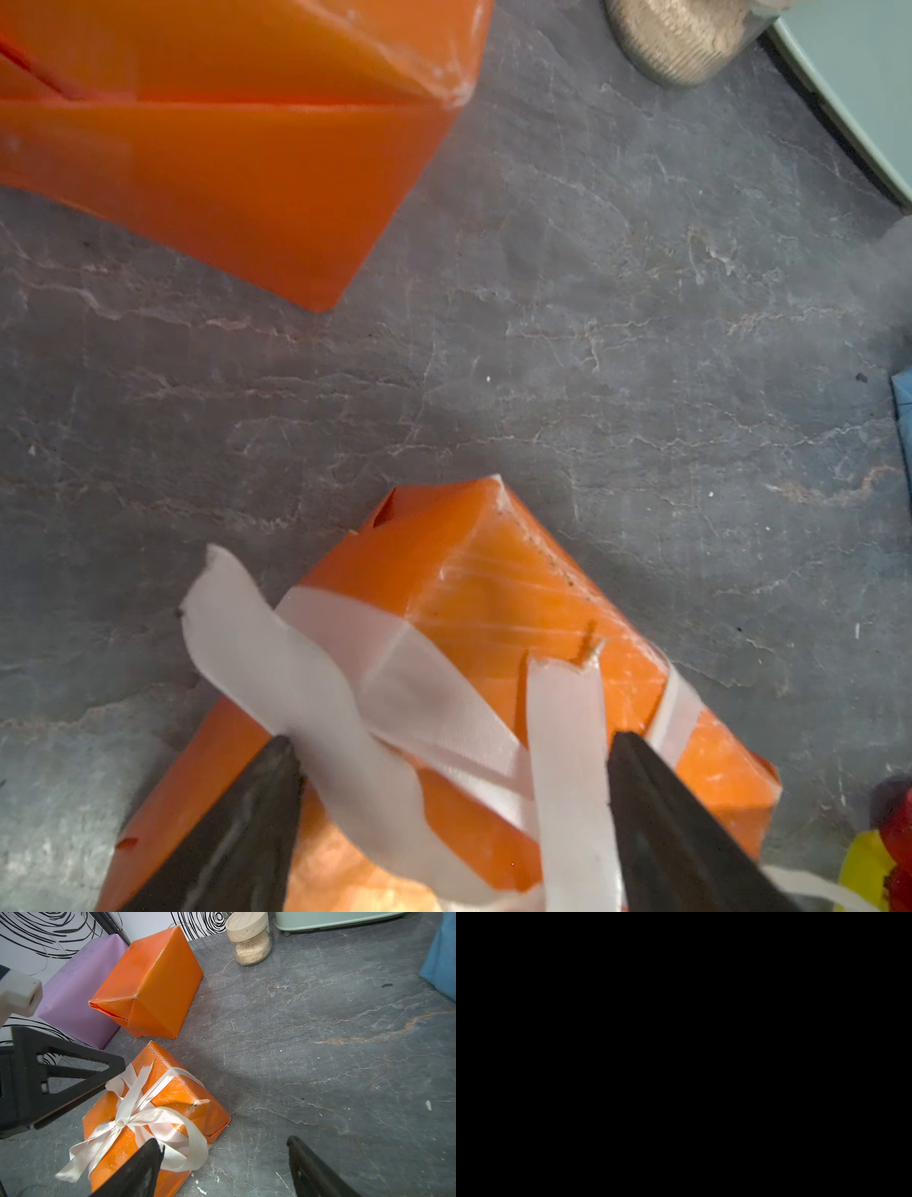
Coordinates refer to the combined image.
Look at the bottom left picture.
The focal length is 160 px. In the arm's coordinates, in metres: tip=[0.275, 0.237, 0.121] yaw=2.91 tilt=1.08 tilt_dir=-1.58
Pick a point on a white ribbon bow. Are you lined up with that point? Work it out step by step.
White ribbon bow: at (138, 1117)
Going straight down, the gripper lands at: (260, 1154)
Error right in the image ~ -0.101 m
Error up in the image ~ 0.027 m
Image right, in the arm's axes = (cos(yaw), sin(yaw)) = (cos(2.91), sin(2.91)) = (-0.973, 0.230)
Image up, in the arm's axes = (-sin(yaw), cos(yaw)) = (-0.230, -0.973)
Move = error right * image right + error up * image up = -0.101 * (-0.973, 0.230) + 0.027 * (-0.230, -0.973) = (0.092, -0.050) m
Target = tip + move = (0.275, 0.237) + (0.092, -0.050) = (0.367, 0.187) m
Distance to move = sqrt(0.092**2 + (-0.050)**2) = 0.105 m
Lined up (within 0.02 m)? 0.105 >= 0.02, so no
